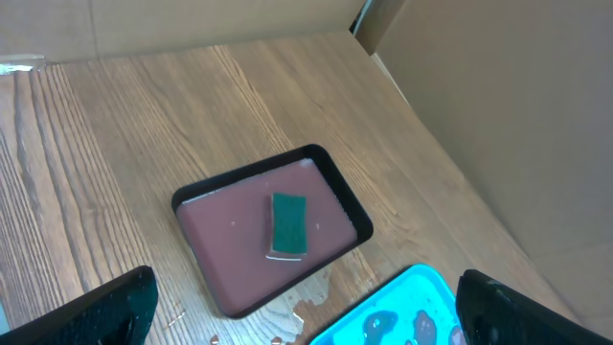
Would a ruler show the green sponge at (288, 204) as wider than 8 centimeters? Return a boolean.

False

What is the longest dimension of the green sponge at (288, 204)?

8.8 centimeters.

How far away from the viewer does the green sponge at (288, 204) sit?

47.7 centimeters.

